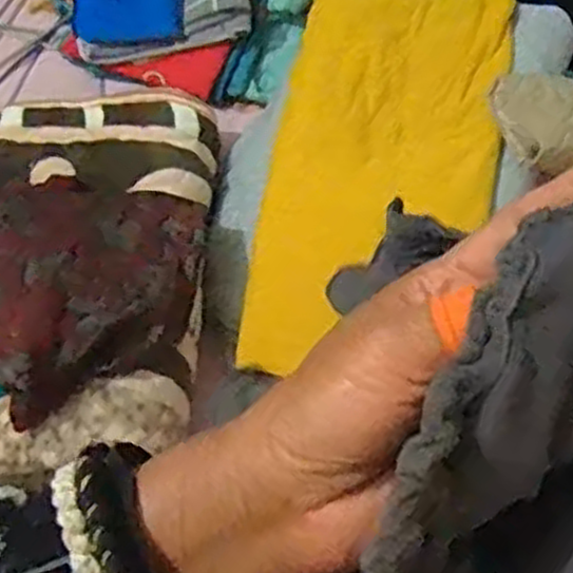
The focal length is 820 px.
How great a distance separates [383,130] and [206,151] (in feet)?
0.713

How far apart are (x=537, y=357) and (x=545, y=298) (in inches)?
0.72

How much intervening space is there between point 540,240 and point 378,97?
0.790 m

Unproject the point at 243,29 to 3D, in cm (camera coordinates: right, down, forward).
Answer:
(-5.9, -35.3, 111.0)

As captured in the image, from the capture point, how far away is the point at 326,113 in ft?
3.251

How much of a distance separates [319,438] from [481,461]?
0.048m

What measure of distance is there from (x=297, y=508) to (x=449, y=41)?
0.866m

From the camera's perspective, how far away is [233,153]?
3.377 ft

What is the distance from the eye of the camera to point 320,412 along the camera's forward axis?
9.73 inches

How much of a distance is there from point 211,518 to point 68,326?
1.879 ft

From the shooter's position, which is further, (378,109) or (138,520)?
(378,109)

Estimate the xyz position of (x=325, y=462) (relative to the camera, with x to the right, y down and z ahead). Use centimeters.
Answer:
(1.2, 5.2, 24.8)

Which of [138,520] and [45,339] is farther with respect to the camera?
[45,339]

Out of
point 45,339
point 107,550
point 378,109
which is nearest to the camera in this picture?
point 107,550

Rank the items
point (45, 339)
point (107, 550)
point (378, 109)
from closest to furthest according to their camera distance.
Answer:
point (107, 550) → point (45, 339) → point (378, 109)

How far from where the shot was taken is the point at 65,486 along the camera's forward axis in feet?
0.898

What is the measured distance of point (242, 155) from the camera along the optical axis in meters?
1.025

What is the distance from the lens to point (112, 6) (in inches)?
43.57

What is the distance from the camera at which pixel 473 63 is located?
3.261 ft

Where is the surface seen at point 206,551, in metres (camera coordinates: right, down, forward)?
(-0.025, 0.082, 0.262)

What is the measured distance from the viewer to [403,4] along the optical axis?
1.041 m

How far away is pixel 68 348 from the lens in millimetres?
803
